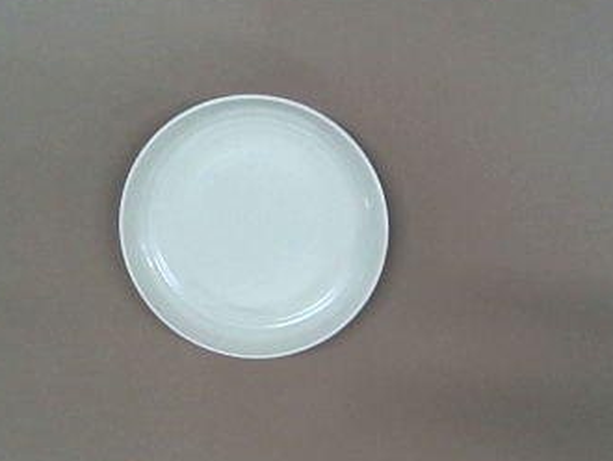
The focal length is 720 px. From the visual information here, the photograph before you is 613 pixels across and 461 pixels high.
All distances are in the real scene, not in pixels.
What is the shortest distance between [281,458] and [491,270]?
0.235m

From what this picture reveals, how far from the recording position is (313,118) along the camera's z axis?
0.521 m

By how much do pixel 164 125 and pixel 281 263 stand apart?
0.445ft

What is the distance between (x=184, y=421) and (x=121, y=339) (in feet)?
0.283

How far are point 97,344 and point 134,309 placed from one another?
0.044m

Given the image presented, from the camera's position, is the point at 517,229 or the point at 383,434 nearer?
the point at 517,229

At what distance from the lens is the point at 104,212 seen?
56.2cm

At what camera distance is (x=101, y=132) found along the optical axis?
550 millimetres

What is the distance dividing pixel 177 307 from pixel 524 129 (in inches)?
11.74

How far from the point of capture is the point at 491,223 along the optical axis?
55.3 centimetres

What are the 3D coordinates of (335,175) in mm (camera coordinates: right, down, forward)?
(22, -40, 540)

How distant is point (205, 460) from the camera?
602 mm

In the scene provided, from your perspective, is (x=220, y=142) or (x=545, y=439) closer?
(x=220, y=142)

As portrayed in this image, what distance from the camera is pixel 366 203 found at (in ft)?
1.765

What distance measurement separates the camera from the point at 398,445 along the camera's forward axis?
1.943 ft

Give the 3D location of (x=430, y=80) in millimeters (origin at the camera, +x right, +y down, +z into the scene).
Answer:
(91, -110, 534)

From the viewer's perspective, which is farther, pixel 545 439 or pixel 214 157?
pixel 545 439

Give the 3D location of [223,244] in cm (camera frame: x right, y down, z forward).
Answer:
(-6.3, 1.1, 55.8)

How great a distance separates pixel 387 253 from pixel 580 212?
153mm

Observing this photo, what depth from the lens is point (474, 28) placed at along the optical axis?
1.724ft

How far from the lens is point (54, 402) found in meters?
0.596
